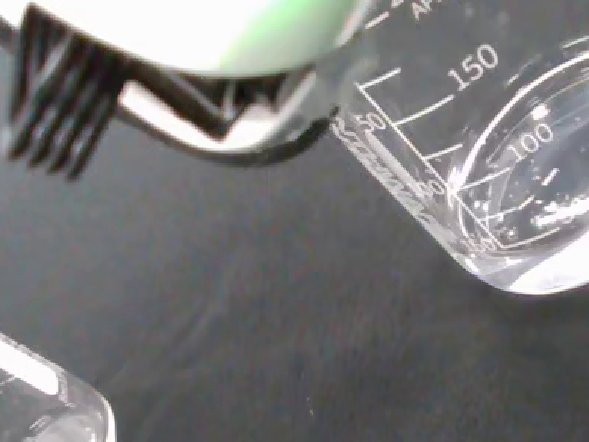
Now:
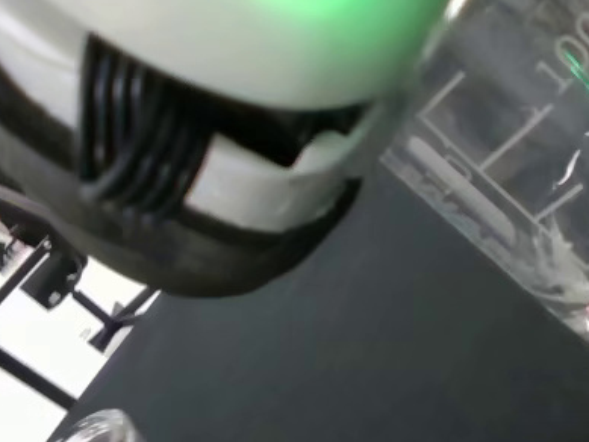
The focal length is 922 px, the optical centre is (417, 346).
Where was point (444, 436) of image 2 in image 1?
[183, 216]
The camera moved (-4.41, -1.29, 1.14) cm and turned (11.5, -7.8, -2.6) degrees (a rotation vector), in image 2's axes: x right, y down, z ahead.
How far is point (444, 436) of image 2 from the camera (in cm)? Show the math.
Same point in image 1: (183, 216)
Lens distortion: small
Without the rotation = (183, 216) rotated by (-11.5, 7.8, 2.6) degrees = (316, 396)
Disparity in x = 316 - 444 = -128 px
Pixels from centre = 316 - 417 = -101 px
Depth = (focal length * move right - pixels from centre * move ahead) / disparity = (922 * (-4.41) - (-101) * 1.14) / (-128) = (-4066.02 - (-115.14)) / (-128) = -3950.88 / (-128) = 30.9 cm
